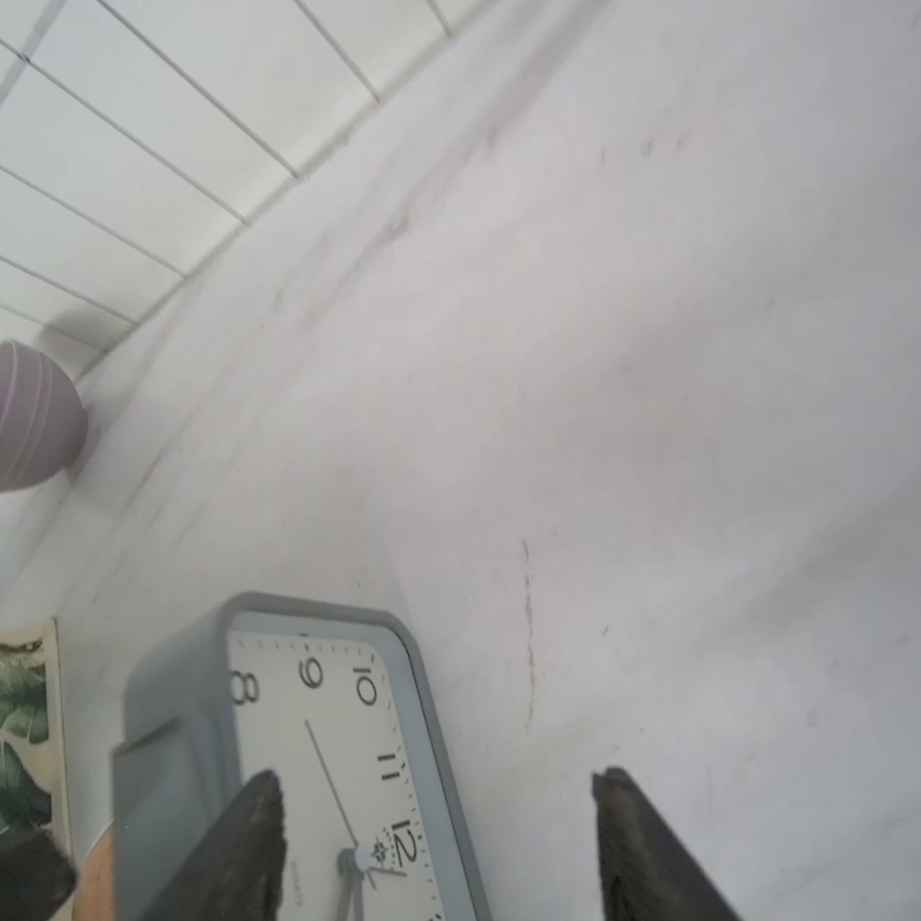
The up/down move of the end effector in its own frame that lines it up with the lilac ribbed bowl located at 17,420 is 2.3 inches down.
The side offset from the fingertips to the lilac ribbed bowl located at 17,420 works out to 12.2 inches to the left.
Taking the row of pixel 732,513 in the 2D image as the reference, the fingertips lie below it.
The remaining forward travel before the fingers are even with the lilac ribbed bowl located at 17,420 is 12.4 inches.
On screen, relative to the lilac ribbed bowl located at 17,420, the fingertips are lower.
